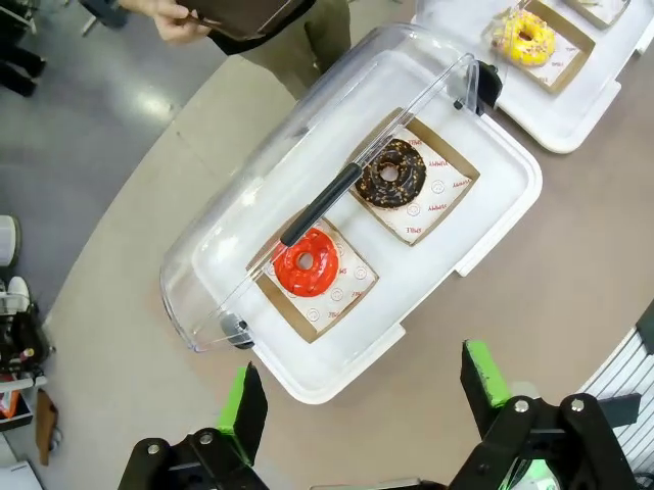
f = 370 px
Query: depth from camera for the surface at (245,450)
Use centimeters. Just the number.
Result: 10.2
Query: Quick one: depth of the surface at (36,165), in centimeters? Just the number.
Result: 167.2
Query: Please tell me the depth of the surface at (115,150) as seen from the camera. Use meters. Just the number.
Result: 1.569
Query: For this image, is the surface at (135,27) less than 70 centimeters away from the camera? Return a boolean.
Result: false
